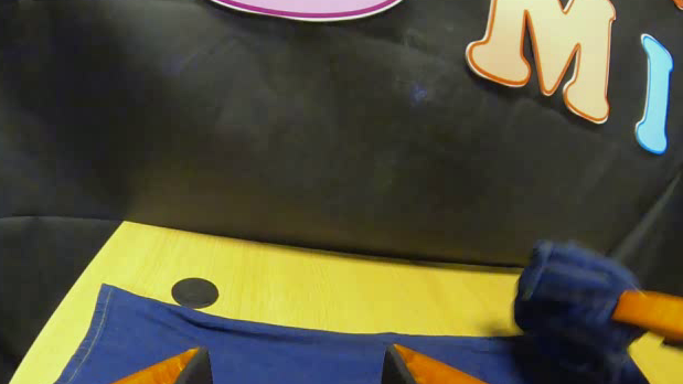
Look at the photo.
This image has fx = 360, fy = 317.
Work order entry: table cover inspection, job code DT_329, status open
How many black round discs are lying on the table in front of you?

One

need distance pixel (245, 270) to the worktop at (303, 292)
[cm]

8.1

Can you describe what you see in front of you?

I see a light yellow wooden table with dark blue fabric spread across its near side and a round black spot near the fabric's edge. On the right, a blurry dark blue shape sits next to something orange. Behind the table hangs a black sheet with colourful letter cutouts on it.

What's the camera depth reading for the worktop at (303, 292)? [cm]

41.2

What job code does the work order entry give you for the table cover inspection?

The job code is DT_329.

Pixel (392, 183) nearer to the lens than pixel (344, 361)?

no

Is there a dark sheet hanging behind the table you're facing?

Yes, a black one.

